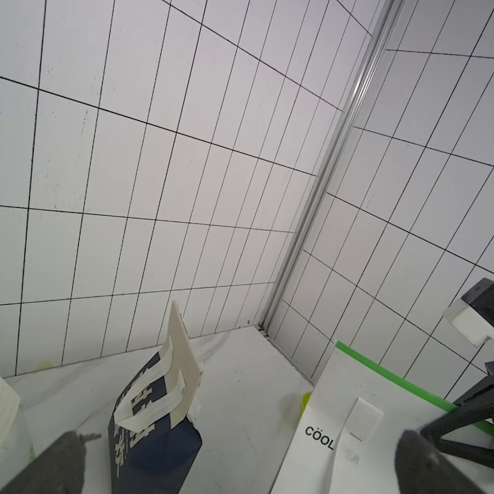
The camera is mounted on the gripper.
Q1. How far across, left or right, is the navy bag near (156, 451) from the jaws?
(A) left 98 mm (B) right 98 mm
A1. A

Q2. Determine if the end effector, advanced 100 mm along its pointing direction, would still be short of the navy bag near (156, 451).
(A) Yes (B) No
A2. A

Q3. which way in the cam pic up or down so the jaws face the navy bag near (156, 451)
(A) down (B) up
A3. A

